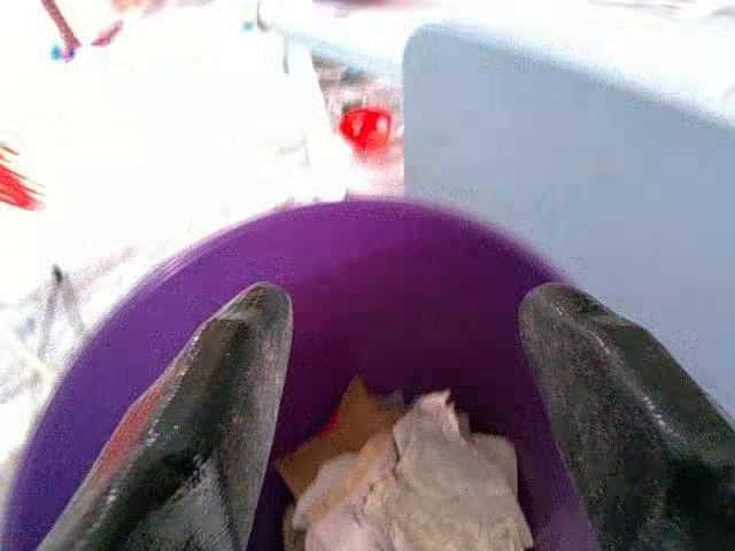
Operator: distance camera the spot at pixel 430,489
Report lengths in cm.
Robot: 36.9 centimeters
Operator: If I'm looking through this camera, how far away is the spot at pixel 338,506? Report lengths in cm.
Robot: 36.9 centimeters
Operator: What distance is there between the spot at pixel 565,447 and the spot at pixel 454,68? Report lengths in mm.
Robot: 313 millimeters
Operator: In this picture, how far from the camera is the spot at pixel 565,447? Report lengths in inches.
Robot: 3.3 inches
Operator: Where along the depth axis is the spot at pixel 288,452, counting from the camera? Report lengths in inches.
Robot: 16.3 inches
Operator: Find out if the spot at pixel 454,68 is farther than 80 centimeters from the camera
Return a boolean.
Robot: false
